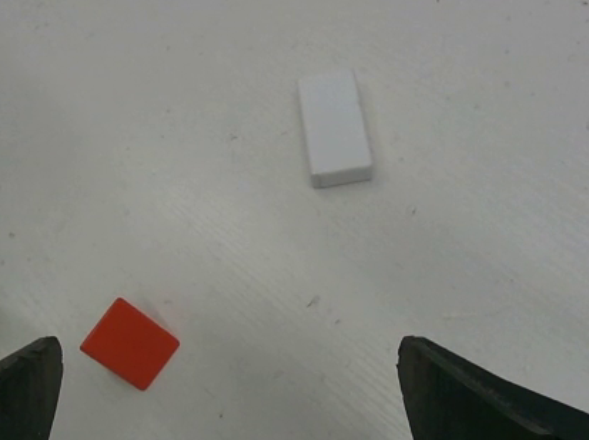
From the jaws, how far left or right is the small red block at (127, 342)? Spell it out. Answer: Five centimetres to the left
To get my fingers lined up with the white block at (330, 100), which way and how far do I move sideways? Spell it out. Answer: Five centimetres to the right
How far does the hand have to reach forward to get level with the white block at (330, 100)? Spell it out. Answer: Seventeen centimetres
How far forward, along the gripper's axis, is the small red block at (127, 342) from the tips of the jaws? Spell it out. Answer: Six centimetres
